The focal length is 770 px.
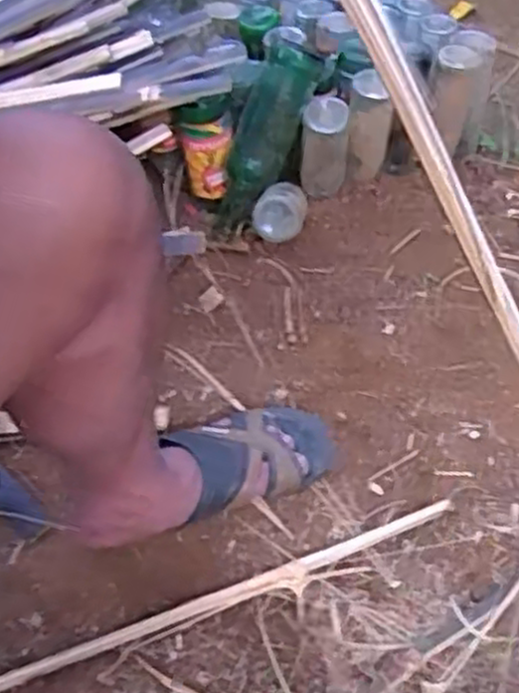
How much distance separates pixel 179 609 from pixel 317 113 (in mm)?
584

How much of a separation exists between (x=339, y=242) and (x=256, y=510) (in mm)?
381

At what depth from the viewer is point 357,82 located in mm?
982

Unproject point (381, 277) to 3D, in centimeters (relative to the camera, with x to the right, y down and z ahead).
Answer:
(16.0, -9.1, 100.2)

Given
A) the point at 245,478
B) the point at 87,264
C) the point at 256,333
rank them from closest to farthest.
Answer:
the point at 87,264
the point at 245,478
the point at 256,333

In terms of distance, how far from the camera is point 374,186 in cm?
107.9

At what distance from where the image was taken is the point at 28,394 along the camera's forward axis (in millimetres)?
586

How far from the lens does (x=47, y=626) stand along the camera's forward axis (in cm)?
79.9

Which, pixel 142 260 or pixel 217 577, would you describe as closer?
pixel 142 260

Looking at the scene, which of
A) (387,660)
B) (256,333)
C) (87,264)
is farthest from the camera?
(256,333)

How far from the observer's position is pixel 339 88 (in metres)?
1.011

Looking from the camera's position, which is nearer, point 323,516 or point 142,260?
point 142,260

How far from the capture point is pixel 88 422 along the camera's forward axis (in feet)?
1.993

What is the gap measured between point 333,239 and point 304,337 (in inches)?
6.32

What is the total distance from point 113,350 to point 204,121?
494 mm

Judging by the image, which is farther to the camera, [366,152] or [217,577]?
[366,152]

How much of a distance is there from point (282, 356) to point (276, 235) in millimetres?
148

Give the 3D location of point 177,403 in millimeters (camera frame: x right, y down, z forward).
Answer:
(-94, 65, 929)

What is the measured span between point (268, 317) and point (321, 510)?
0.258 metres

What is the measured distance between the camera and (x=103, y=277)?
506 mm

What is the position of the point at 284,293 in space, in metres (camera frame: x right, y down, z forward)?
(0.033, -0.069, 0.992)

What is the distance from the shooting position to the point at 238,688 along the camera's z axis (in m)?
0.752

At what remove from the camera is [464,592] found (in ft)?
2.550
